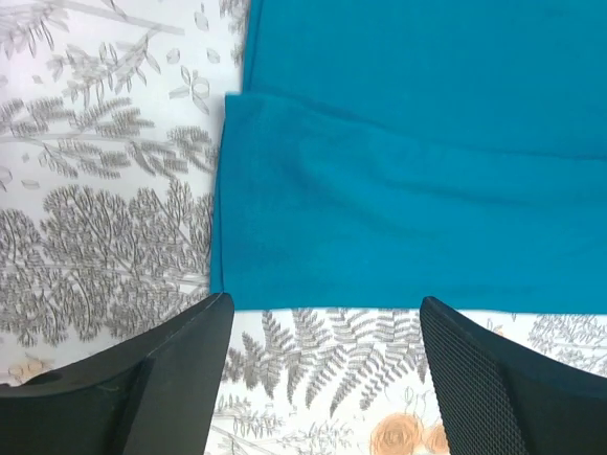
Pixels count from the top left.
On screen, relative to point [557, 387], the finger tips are higher.
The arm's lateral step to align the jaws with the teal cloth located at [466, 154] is 8 cm right.
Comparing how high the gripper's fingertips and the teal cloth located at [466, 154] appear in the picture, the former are lower.
